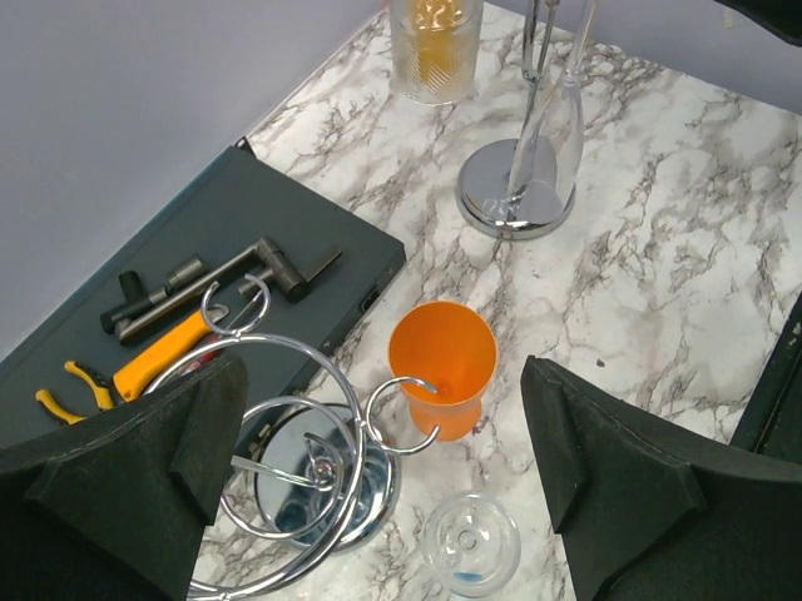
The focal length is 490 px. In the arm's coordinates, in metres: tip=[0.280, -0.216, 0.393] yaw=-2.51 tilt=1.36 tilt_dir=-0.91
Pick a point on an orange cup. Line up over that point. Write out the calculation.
Orange cup: pixel (441, 343)
Spot straight below the gripper: (434, 505)
Offset right in the picture ≈ 0.014 m
Offset up in the picture ≈ 0.122 m
Picture right, in the arm's axes = (cos(yaw), sin(yaw)) = (cos(-2.51), sin(-2.51)) = (-0.807, -0.590)
Picture up, in the arm's axes = (-sin(yaw), cos(yaw)) = (0.590, -0.807)
Move = offset right * picture right + offset up * picture up = 0.014 * (-0.807, -0.590) + 0.122 * (0.590, -0.807) = (0.061, -0.107) m
New position = tip + move = (0.280, -0.216) + (0.061, -0.107) = (0.341, -0.323) m
Length of the move = sqrt(0.061^2 + (-0.107)^2) = 0.123 m
Lined up before the move (within 0.02 m)? 0.123 >= 0.02, so no
